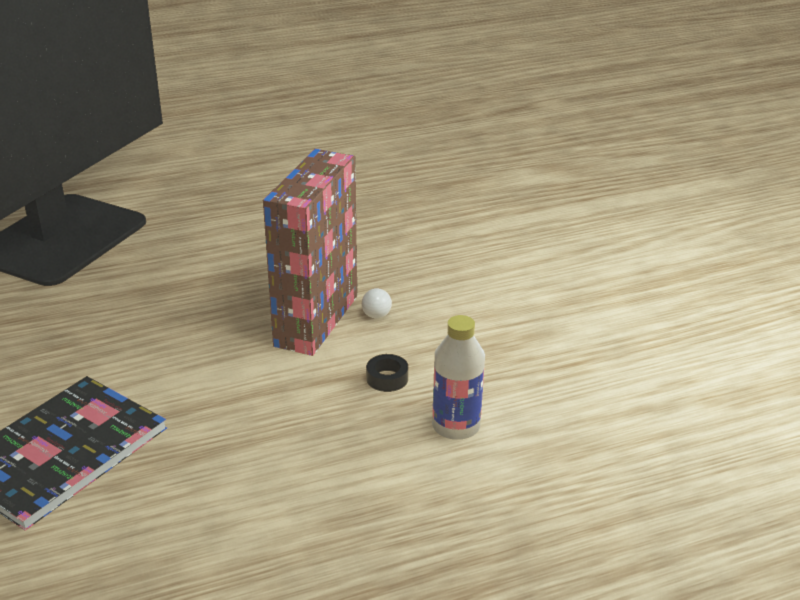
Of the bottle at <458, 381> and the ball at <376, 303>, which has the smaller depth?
Closer: the bottle
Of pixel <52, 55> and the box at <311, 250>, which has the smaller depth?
Closer: the box at <311, 250>
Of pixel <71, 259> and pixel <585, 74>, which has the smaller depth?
Closer: pixel <71, 259>
